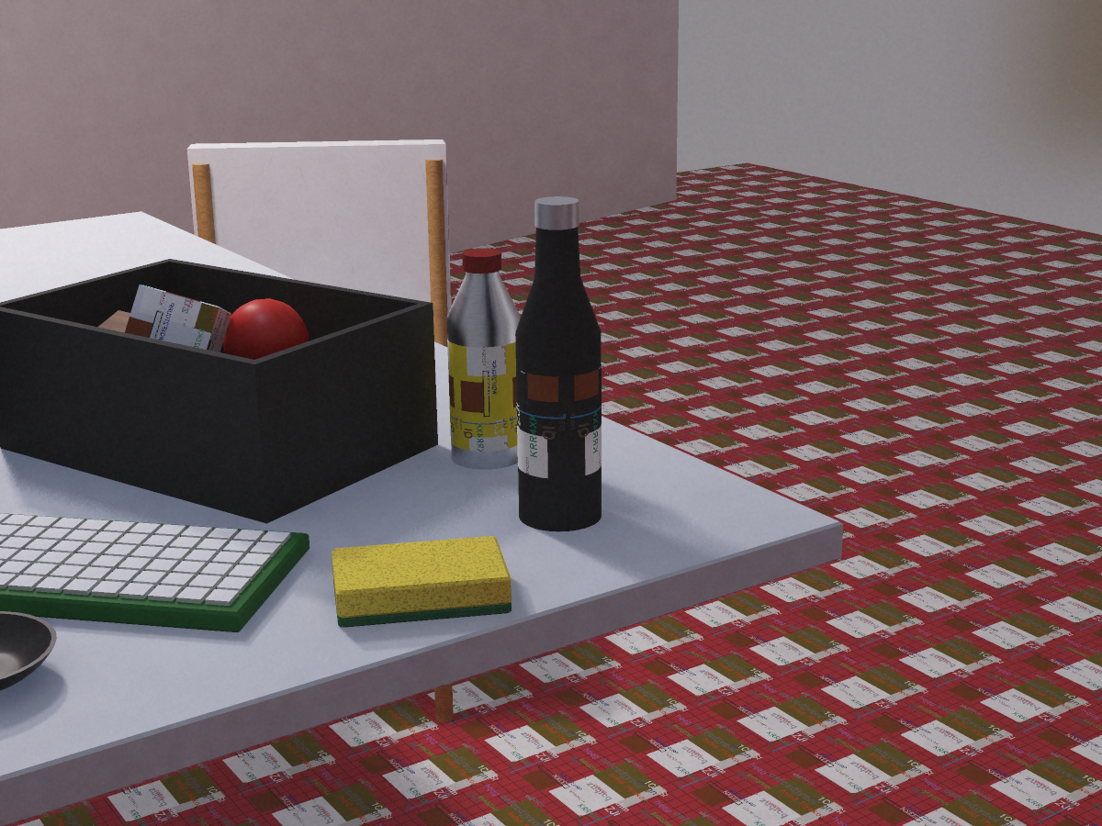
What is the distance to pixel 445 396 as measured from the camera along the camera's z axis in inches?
56.12

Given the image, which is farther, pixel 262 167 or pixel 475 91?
pixel 475 91

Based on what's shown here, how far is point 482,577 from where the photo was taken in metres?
1.00

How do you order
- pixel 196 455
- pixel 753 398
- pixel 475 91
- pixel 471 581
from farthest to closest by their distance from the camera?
pixel 475 91
pixel 753 398
pixel 196 455
pixel 471 581

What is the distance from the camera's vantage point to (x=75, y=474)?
1249 millimetres

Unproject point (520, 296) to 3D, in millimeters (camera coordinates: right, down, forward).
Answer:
(-97, -368, 5042)

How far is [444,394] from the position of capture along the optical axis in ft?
4.70

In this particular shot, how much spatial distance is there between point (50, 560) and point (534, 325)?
357mm

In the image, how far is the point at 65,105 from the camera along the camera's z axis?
4427 mm

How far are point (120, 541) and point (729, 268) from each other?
174.26 inches

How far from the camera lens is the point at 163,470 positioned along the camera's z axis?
1199 millimetres

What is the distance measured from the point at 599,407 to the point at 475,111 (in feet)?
15.09

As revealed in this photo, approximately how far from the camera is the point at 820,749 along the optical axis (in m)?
2.41

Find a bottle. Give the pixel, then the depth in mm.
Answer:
[558,382], 1093 mm

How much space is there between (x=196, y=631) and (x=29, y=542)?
0.17 metres

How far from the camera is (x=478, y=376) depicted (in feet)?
4.02

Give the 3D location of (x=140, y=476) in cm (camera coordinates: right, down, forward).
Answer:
(-31.4, 4.9, 121.6)

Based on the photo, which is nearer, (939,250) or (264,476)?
(264,476)
